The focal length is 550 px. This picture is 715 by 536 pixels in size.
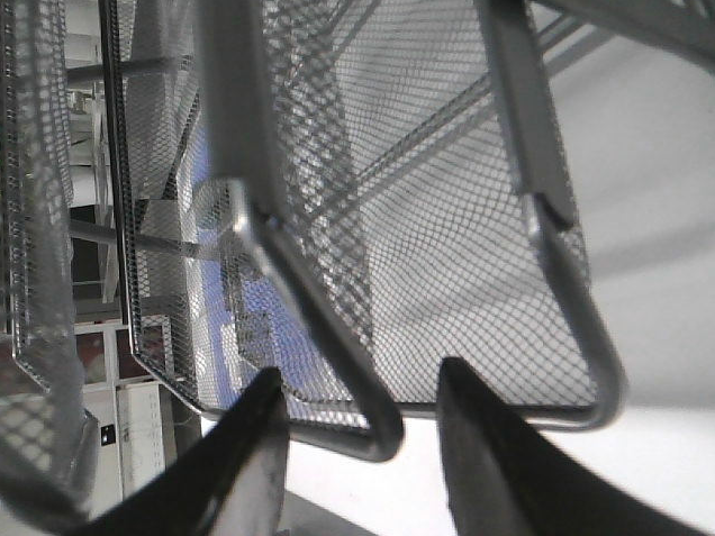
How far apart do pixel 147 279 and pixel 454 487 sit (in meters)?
0.27

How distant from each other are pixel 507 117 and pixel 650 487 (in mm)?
139

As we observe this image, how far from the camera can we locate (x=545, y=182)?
0.359 feet

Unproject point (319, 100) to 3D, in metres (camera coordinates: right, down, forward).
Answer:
(-0.008, -0.036, 0.119)

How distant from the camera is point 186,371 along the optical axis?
1.053 ft

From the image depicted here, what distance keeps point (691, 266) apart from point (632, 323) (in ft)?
0.09

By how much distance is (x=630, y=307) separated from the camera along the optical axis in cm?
18.4

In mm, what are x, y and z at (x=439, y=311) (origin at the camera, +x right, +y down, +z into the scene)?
(41, 22, 279)

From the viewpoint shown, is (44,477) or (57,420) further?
(57,420)

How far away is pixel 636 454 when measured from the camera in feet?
0.61

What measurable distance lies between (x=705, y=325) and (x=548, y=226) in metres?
0.09

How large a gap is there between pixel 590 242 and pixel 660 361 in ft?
0.15

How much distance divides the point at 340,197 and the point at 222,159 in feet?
0.12

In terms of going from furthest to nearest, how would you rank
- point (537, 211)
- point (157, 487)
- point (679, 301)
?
point (679, 301) → point (537, 211) → point (157, 487)

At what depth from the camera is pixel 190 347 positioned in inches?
12.70

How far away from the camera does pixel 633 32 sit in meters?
0.13

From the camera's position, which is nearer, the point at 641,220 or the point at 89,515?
the point at 89,515

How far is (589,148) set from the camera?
19.4 centimetres

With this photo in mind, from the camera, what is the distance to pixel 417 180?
0.28 m

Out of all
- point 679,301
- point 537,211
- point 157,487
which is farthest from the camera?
point 679,301

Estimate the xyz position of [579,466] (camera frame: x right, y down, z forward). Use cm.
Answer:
(3.0, 2.6, 7.5)

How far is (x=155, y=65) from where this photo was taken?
0.35 meters

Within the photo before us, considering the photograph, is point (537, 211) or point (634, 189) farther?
point (634, 189)
